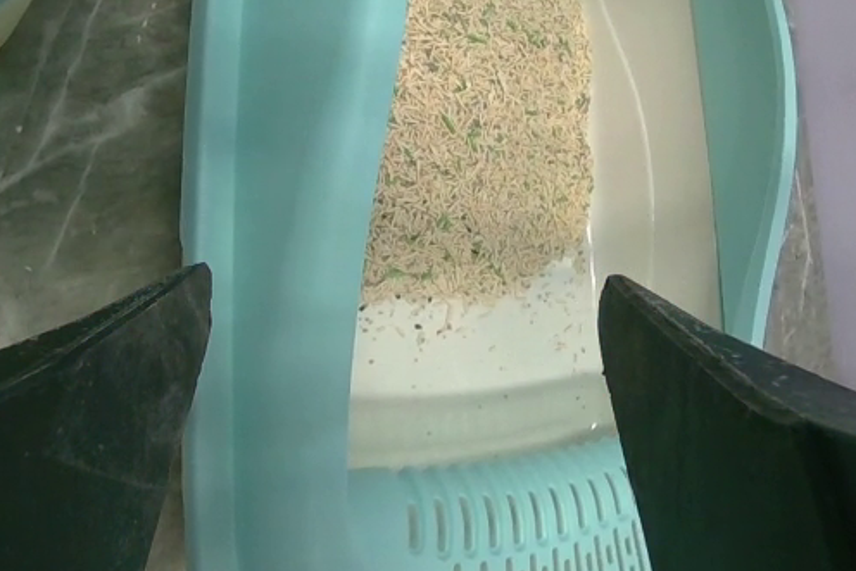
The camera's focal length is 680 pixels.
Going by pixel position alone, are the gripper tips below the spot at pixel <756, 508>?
no
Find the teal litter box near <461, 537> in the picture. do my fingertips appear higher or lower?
higher
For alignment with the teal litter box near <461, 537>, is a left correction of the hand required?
no
